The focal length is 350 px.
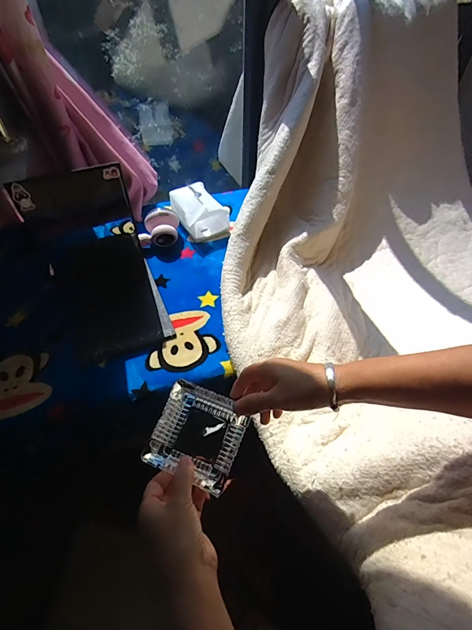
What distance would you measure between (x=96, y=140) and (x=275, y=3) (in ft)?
1.531

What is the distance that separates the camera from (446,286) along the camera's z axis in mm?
782

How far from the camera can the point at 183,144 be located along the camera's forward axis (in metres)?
1.086

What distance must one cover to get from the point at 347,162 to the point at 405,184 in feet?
0.995

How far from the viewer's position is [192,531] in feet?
1.102

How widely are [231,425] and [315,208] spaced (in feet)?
1.793

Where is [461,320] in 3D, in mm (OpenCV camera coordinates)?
(448, 10, 693)

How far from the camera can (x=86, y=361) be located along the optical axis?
628mm

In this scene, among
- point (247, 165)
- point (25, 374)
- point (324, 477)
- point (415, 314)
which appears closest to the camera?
point (324, 477)

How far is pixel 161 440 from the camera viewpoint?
42.4 centimetres

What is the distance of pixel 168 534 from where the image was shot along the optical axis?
13.23 inches

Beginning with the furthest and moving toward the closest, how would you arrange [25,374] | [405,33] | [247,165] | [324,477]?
1. [247,165]
2. [405,33]
3. [25,374]
4. [324,477]

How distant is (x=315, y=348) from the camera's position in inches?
24.49

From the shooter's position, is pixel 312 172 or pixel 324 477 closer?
pixel 324 477

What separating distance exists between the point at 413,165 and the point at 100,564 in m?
1.340

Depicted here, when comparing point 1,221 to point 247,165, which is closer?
point 1,221

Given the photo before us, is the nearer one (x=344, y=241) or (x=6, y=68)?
(x=6, y=68)

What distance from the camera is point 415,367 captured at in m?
0.328

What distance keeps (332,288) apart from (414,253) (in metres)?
0.290

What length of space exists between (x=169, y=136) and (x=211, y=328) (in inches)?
27.98

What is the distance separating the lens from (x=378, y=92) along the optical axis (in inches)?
34.46

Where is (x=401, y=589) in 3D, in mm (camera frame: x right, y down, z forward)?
(161, 266, 337)

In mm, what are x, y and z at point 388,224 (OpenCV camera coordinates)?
(390, -231, 889)
